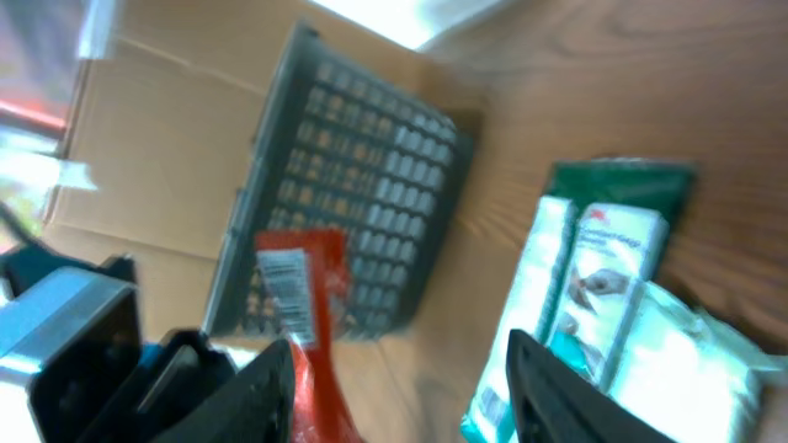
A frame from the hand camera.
Operator: Tell me the gap between the fingertips and the package at (611, 202). Report lengths in centimeters. Number only.
Robot: 29.6
